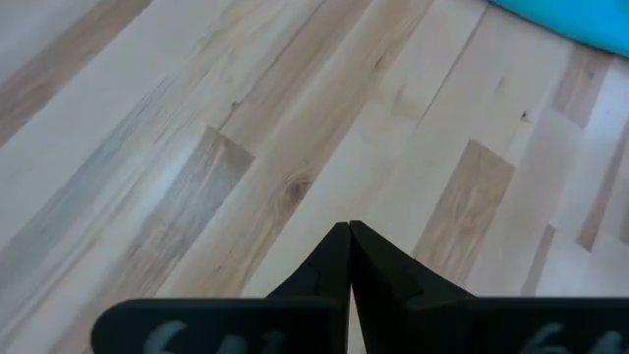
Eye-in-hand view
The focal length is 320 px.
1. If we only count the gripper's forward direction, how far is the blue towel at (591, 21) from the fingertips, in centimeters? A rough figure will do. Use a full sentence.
Along where the gripper points, the separation between its tips and the blue towel at (591, 21) is 23 cm.
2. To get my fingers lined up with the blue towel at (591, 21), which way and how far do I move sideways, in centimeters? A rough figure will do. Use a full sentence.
Seen from the wrist camera, the blue towel at (591, 21) is offset from the fingertips by 24 cm right.
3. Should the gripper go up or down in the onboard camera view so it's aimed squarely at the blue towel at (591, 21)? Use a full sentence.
Per the wrist feed, pointing the jaws at the blue towel at (591, 21) needs a move up.
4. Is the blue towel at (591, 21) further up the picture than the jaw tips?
Yes.
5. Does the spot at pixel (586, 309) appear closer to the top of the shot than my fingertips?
No.
